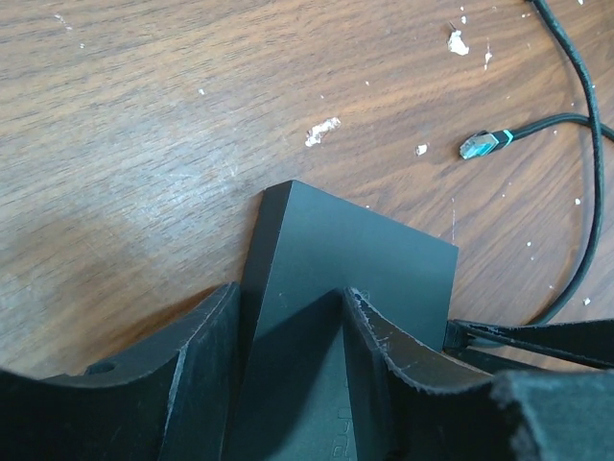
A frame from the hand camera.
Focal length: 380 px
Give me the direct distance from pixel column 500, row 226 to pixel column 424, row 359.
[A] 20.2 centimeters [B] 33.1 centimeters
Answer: [A] 20.2 centimeters
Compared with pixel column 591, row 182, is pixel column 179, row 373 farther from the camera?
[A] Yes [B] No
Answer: [B] No
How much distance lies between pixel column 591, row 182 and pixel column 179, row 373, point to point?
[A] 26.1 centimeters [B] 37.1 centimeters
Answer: [B] 37.1 centimeters
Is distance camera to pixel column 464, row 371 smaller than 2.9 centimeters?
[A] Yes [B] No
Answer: [B] No
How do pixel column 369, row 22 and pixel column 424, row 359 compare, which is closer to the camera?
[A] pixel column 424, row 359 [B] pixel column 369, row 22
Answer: [A] pixel column 424, row 359
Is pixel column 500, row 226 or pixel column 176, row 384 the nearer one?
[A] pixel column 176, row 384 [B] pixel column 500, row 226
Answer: [A] pixel column 176, row 384
